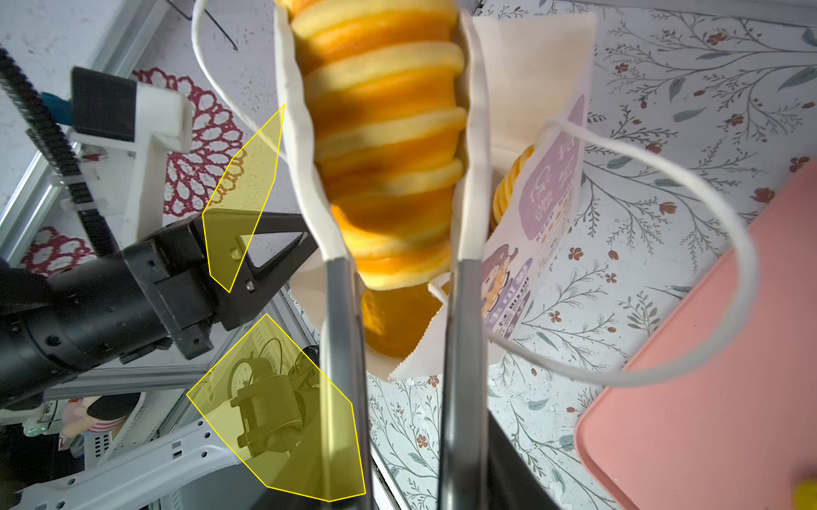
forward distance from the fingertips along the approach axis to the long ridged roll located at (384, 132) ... 1.3 in
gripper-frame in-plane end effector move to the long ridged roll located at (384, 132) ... left by 0.2 in, up by 3.1 in
